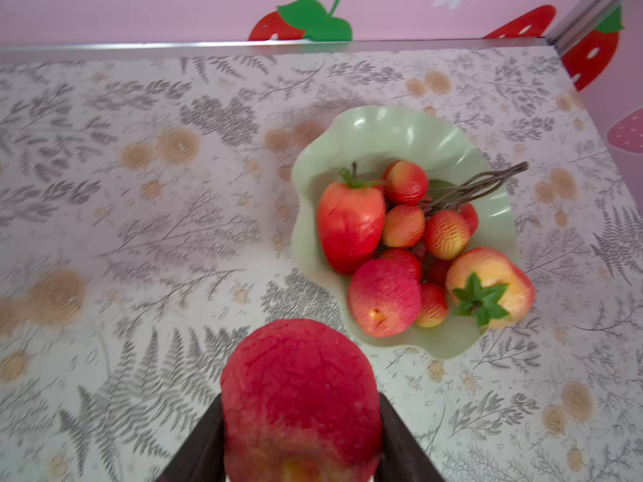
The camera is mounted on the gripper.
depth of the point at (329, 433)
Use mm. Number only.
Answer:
65
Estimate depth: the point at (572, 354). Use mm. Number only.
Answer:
330
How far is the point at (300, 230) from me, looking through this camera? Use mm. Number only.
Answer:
239
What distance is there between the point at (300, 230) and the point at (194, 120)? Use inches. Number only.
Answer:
7
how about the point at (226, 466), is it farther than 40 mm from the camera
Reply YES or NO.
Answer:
YES.
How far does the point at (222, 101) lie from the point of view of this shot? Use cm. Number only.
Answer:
31
